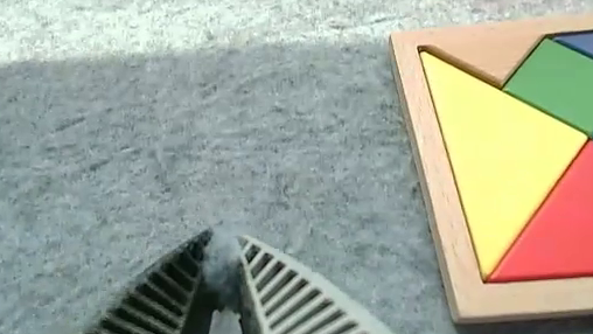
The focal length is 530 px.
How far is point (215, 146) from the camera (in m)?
0.21
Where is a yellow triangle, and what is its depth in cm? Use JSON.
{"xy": [510, 151], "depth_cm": 18.5}
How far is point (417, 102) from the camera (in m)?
0.20
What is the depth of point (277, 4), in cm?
24.9
